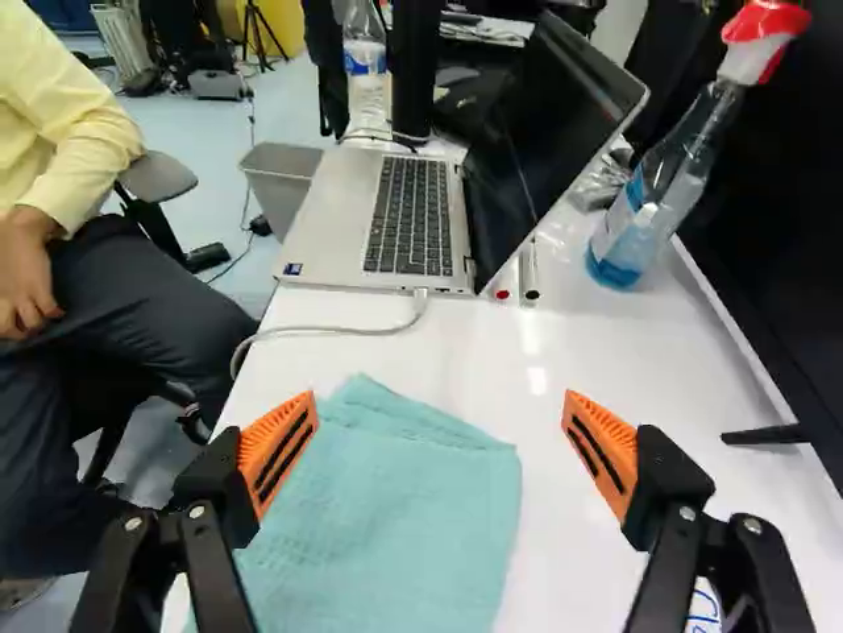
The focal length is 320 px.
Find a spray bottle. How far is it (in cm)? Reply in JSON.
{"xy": [663, 191], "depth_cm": 31.8}
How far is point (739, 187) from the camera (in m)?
0.33
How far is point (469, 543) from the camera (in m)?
0.20
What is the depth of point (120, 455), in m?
0.90
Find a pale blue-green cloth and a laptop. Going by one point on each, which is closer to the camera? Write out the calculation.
Pale blue-green cloth: at (387, 533), depth ≈ 20.1 cm
Laptop: at (397, 220), depth ≈ 42.2 cm
Compare the depths: 20.1 < 42.2
Closer to the camera: pale blue-green cloth
